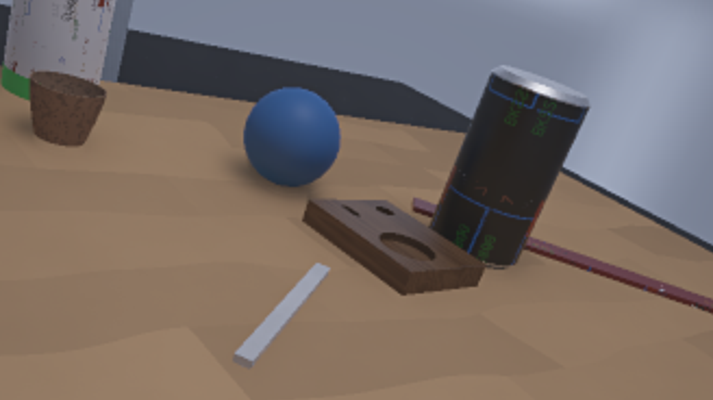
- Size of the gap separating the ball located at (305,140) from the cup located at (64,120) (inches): 4
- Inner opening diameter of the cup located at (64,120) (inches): 2
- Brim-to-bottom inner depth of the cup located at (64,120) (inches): 1
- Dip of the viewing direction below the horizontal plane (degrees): 17
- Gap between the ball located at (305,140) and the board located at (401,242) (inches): 1
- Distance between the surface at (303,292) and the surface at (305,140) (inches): 6
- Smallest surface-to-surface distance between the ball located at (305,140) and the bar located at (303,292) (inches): 4
